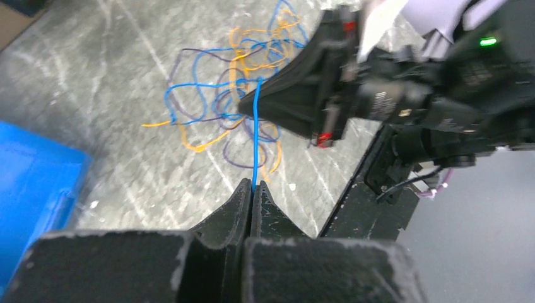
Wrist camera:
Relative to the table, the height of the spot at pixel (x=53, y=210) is 6 cm.
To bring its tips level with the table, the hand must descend 21 cm.
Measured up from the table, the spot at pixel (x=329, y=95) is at 18 cm.
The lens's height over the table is 35 cm.
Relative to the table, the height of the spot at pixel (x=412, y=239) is 0 cm.
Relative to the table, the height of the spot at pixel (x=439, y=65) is 22 cm.
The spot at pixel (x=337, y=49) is 21 cm above the table.
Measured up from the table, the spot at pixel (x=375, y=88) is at 20 cm.
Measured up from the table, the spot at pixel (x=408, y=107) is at 21 cm.
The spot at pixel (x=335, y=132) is 16 cm above the table.
